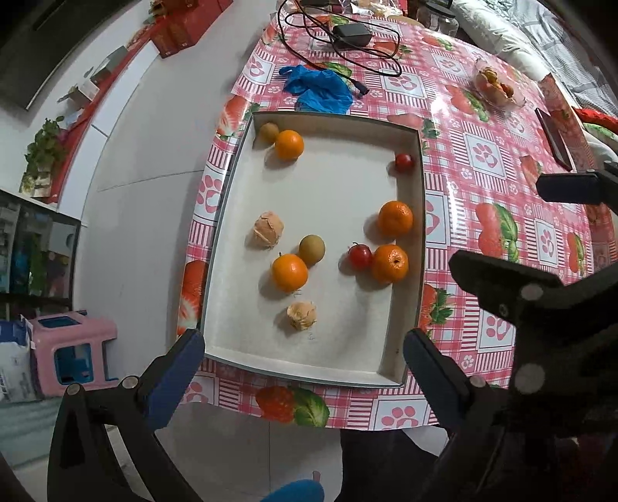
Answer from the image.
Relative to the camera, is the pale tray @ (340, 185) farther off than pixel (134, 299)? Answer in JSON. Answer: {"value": false}
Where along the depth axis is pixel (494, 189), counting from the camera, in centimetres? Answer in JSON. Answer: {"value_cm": 24.3}
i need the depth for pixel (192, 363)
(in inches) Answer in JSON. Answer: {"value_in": 3.5}
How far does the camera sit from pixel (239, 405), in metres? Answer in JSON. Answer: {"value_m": 0.232}
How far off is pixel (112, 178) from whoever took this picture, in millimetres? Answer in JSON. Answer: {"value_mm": 951}
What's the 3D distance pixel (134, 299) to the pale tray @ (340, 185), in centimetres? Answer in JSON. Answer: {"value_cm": 101.6}
